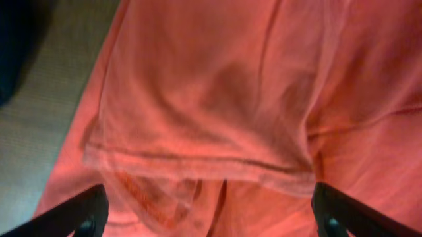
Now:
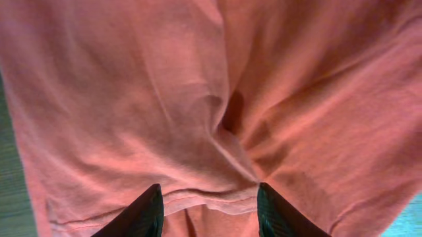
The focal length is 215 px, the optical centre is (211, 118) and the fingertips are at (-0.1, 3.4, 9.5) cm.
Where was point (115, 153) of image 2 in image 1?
[196, 99]
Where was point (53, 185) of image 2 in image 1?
[118, 109]
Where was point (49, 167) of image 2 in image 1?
[123, 88]
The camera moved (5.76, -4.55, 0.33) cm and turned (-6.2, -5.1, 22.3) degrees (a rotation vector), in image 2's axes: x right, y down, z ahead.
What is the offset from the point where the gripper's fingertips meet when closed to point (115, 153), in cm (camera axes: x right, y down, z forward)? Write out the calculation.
Same point in image 1: (196, 99)
Lens distortion: small
Without the rotation = (196, 99) rotated by (6.2, 5.1, -22.3) degrees = (204, 79)
Shift in x = 204 - 115 = 89 px
Pixels from centre = 204 - 211 = -7 px
Depth = (focal length · move right - pixels from centre · move ahead) / shift = (215 · 5.76 - (-7) · 0.33) / 89 = (1238.4 - (-2.31)) / 89 = 1240.71 / 89 = 13.9 cm
Right of the camera = (x - centre x) · depth / focal length = (115 - 211) · 13.9 / 215 = -6.2 cm
Down from the camera = (y - centre y) · depth / focal length = (153 - 118) · 13.9 / 215 = 2.3 cm
Offset = (right, down, depth) - fingertips = (-6.2, 2.3, 13.9) - (-0.1, 3.4, 9.5) = (-6.1, -1.1, 4.4) cm
Between the fingers? no
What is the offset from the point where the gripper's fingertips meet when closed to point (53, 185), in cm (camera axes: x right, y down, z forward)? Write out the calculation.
Same point in image 1: (118, 109)
Lens distortion: small
Without the rotation = (118, 109) rotated by (6.2, 5.1, -22.3) degrees = (138, 118)
Shift in x = 138 - 53 = 85 px
Pixels from centre = 138 - 211 = -73 px
Depth = (focal length · move right - pixels from centre · move ahead) / shift = (215 · 5.76 - (-73) · 0.33) / 85 = (1238.4 - (-24.09)) / 85 = 1262.49 / 85 = 14.9 cm
Right of the camera ≈ -11.2 cm
Down from the camera ≈ 4.7 cm
Offset = (right, down, depth) - fingertips = (-11.2, 4.7, 14.9) - (-0.1, 3.4, 9.5) = (-11.1, 1.3, 5.4) cm
Between the fingers? no
